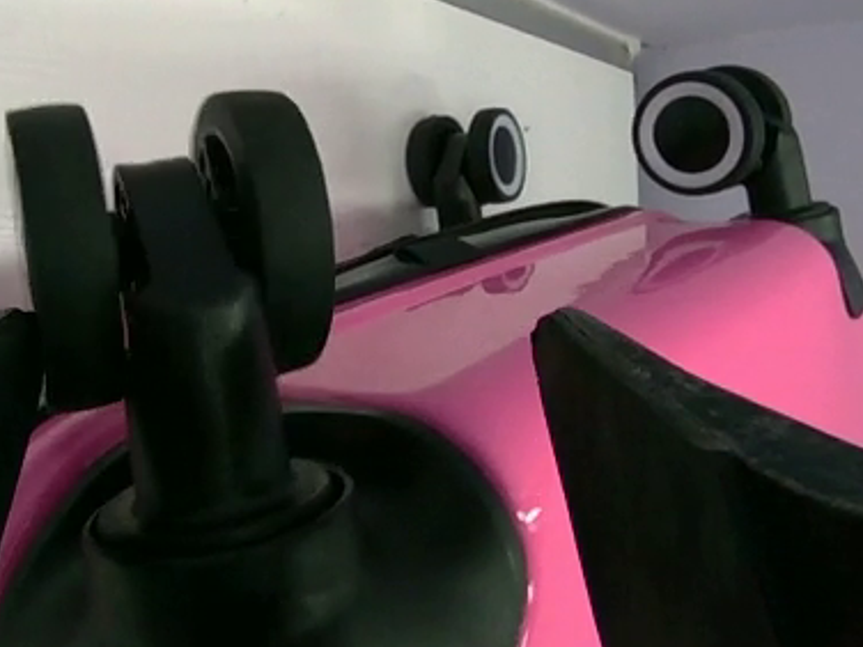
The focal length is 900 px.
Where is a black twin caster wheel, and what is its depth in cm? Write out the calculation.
Position in the image: (462, 170)
Opposite edges: (410, 175), (526, 159)
Size in pixels = √((526 - 410)² + (175 - 159)²) = 117 px
Real size ≈ 6.6 cm
Distance = focal length × real size / size in pixels = 900 × 6.6 / 117 = 50.8 cm
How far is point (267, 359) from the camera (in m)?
0.130
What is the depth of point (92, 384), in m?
0.129
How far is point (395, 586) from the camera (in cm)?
13.3
